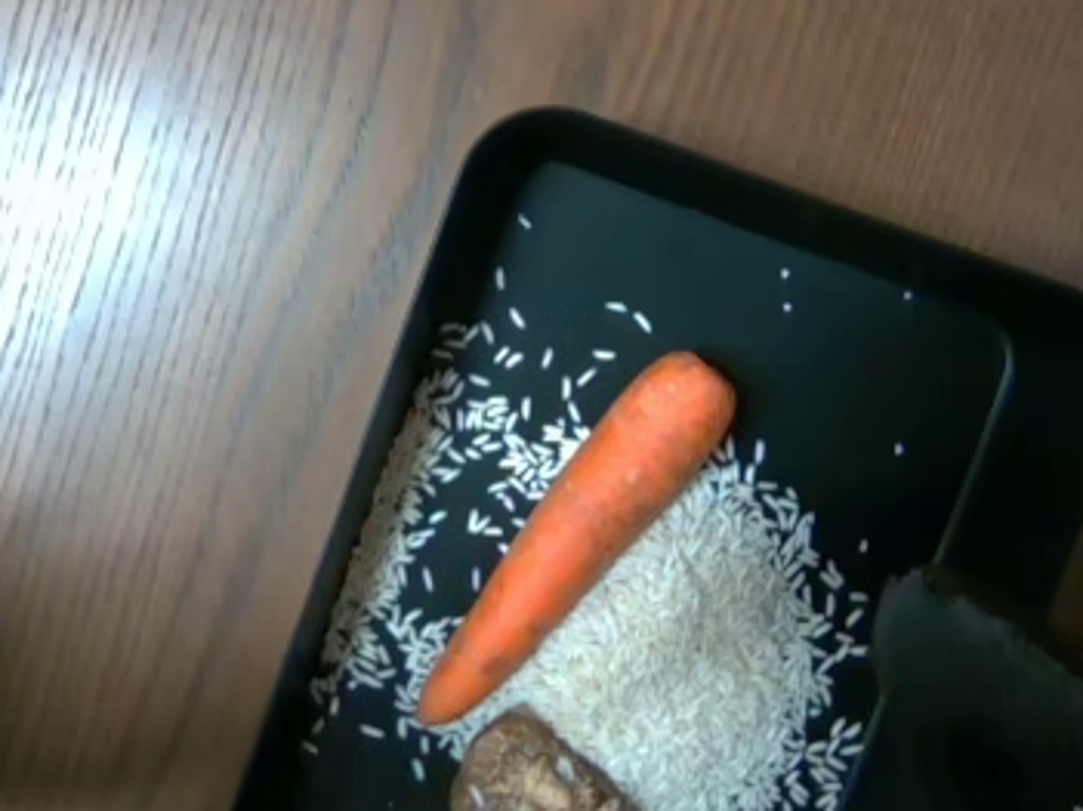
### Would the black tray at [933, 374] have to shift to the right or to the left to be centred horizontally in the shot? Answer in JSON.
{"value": "left"}

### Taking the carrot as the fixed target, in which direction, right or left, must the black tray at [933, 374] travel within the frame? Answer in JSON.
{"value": "left"}

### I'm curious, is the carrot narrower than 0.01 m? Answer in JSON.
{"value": false}

